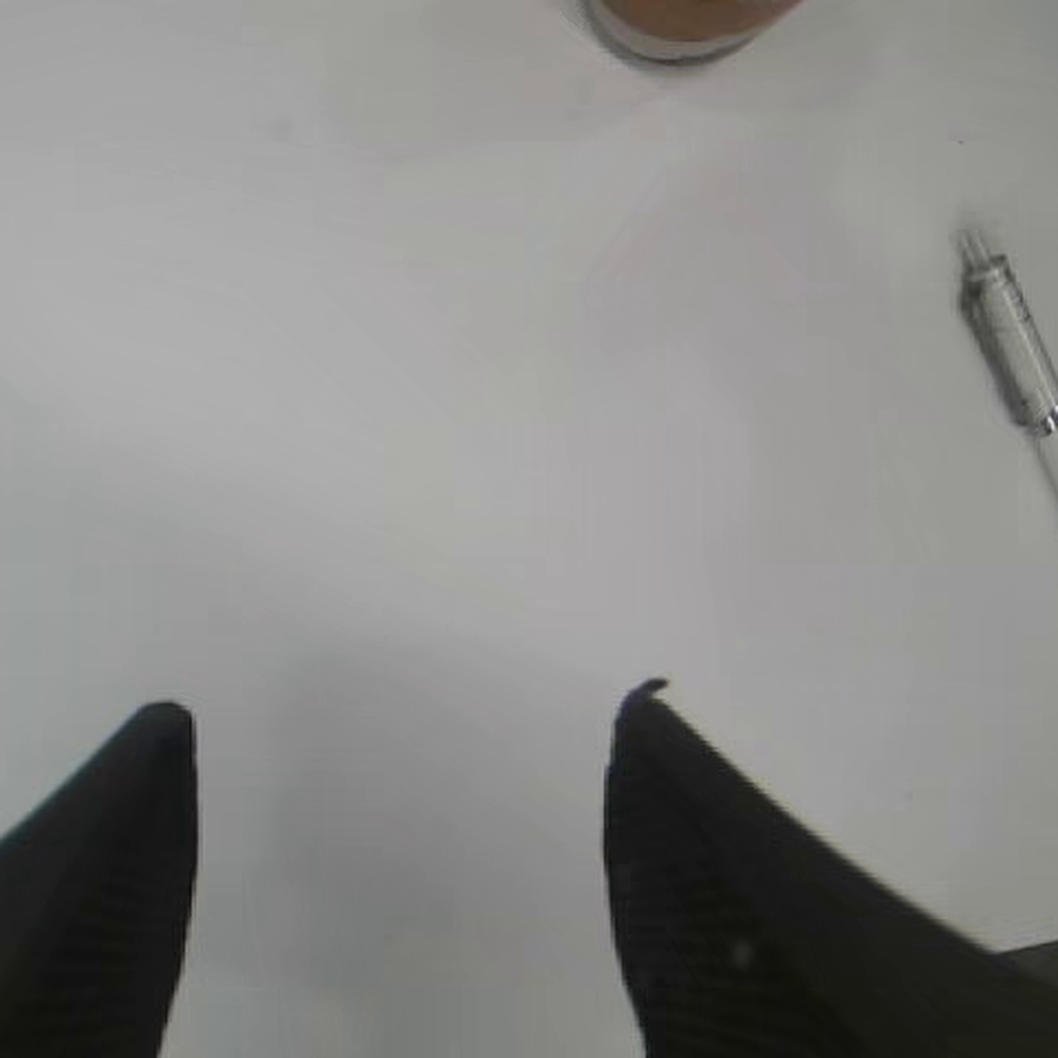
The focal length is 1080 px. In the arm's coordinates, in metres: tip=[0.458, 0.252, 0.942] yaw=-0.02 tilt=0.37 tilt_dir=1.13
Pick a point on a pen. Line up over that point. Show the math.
Pen: at (992, 298)
Spot straight below the gripper: (292, 590)
Offset right in the picture ≈ 0.200 m
Offset up in the picture ≈ 0.084 m
Picture right, in the arm's axes = (cos(yaw), sin(yaw)) = (cos(-0.02), sin(-0.02)) = (1.000, -0.020)
Picture up, in the arm's axes = (-sin(yaw), cos(yaw)) = (0.020, 1.000)
Move = offset right × picture right + offset up × picture up = 0.200 × (1.000, -0.020) + 0.084 × (0.020, 1.000) = (0.202, 0.080) m
New position = tip + move = (0.458, 0.252) + (0.202, 0.080) = (0.660, 0.332) m
Distance to move = √(0.202² + 0.080²) = 0.217 m
Lined up to begin with (within 0.02 m)? 0.217 ≥ 0.02, so no
